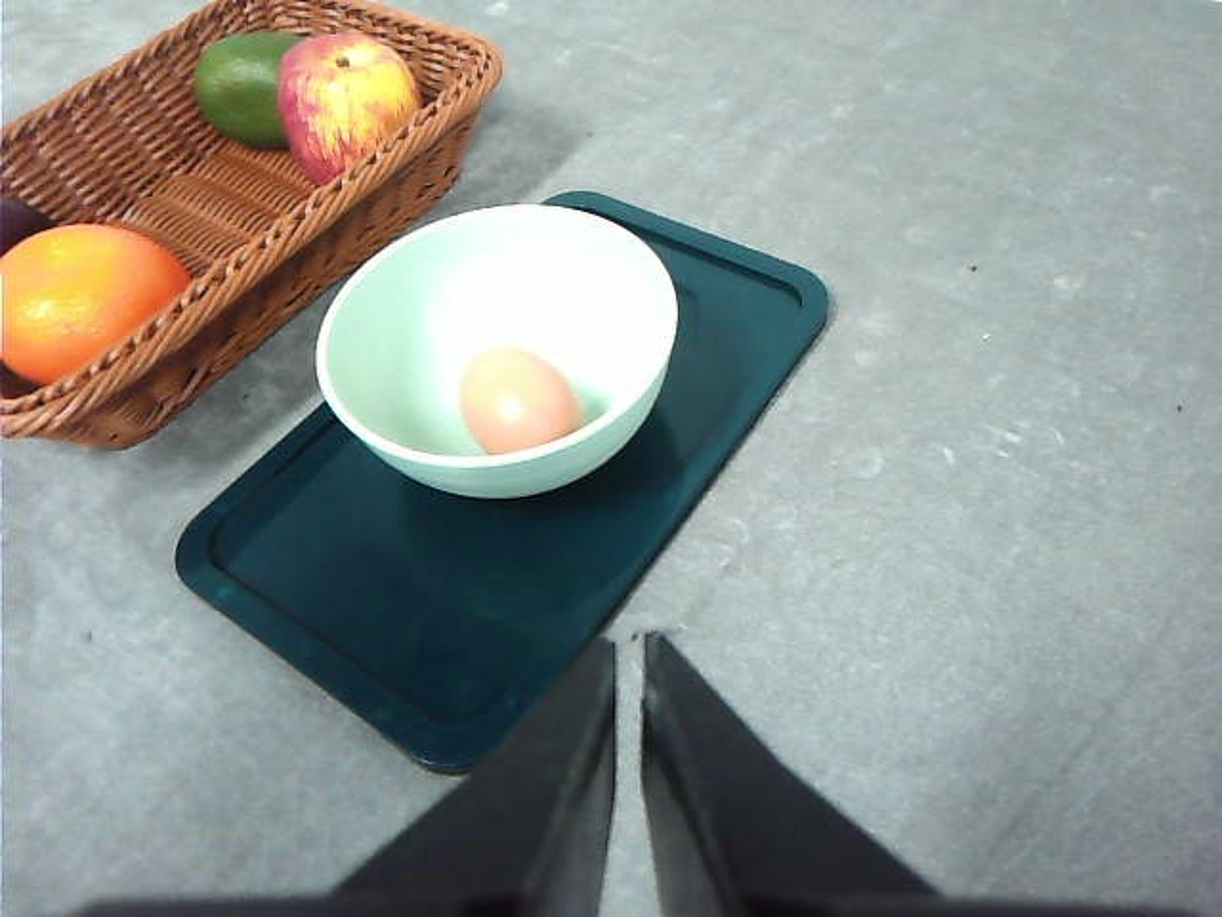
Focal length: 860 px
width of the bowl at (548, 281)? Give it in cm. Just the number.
13.1
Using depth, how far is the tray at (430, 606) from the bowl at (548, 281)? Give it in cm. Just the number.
14.4
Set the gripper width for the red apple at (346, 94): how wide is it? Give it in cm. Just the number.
6.5
